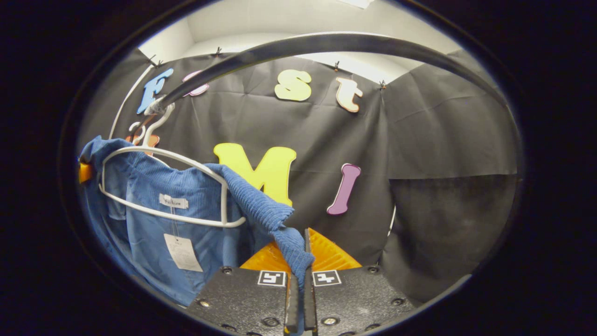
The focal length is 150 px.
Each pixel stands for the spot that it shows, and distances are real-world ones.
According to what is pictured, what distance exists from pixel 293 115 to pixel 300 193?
0.396m

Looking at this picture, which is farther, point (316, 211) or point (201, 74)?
point (316, 211)

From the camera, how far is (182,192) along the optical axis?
0.144 meters

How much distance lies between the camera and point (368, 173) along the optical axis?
73.2 cm

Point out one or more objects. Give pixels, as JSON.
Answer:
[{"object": "black rail", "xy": [298, 44]}, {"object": "blue corduroy garment", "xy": [149, 219]}, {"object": "white hanger", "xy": [163, 186]}, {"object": "paper tag", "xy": [183, 252]}]

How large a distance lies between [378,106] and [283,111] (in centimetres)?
65.8

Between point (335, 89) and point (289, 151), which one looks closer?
point (289, 151)

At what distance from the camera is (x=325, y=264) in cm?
7.2

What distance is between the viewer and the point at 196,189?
0.497 ft

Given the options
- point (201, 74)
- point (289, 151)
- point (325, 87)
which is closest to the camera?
point (201, 74)

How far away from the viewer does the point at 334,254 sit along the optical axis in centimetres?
8.3

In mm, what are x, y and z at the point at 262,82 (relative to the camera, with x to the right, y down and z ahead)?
(-186, -515, 617)

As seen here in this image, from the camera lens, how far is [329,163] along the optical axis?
670mm

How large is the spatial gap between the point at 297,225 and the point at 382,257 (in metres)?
0.628

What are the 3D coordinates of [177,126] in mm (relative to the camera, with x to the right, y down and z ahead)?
(-551, -235, 480)

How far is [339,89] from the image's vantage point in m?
0.736

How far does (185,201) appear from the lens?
144 mm

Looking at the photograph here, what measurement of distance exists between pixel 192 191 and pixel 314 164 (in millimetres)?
544
